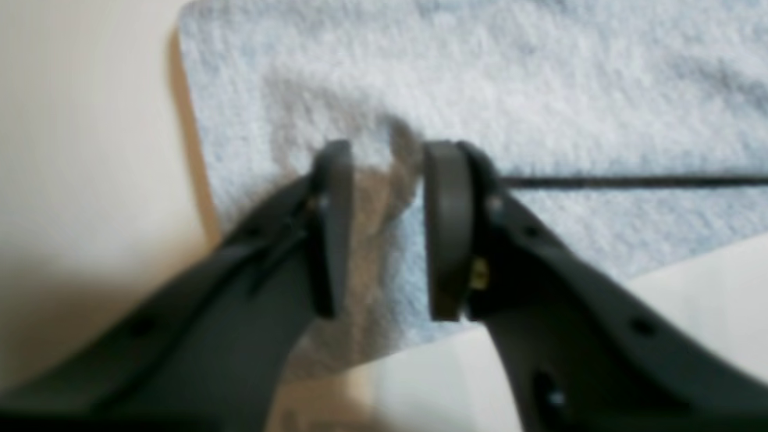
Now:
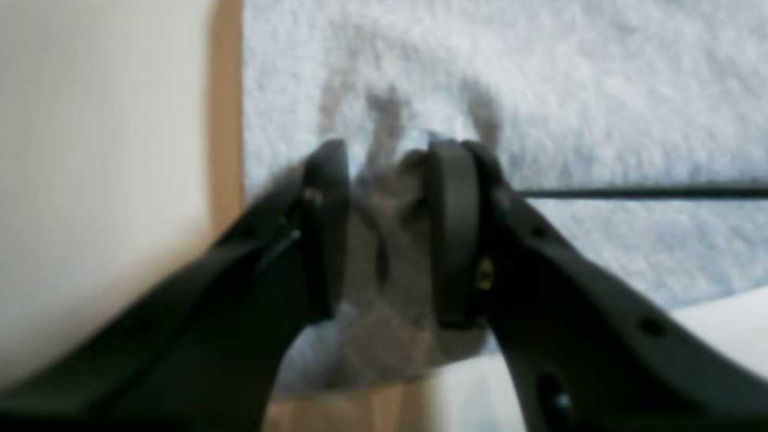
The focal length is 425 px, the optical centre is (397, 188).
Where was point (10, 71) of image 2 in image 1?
[13, 192]
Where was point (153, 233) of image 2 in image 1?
hidden
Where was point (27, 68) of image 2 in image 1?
[25, 188]
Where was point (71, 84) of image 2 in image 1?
[63, 199]
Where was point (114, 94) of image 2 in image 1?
[98, 205]
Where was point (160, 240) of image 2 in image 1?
hidden
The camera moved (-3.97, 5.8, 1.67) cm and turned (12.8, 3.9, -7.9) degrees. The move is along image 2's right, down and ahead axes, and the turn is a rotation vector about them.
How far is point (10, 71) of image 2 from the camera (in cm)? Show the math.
In image 1: (13, 192)
Lens distortion: small
Corrected for the turn = (13, 192) rotated by (-12.8, -3.9, 7.9) degrees = (-52, 232)
Disparity in y = 232 - 71 = 161 px
Pixels from centre = 232 - 188 = 44 px
Depth = (focal length · move down - pixels from centre · move ahead) / disparity = (425 · 5.8 - 44 · 1.67) / 161 = (2465 - 73.48) / 161 = 2391.52 / 161 = 14.9 cm
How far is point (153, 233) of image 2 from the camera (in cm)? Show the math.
In image 1: hidden, so can't triangulate
Estimated depth ≈ 13.2 cm
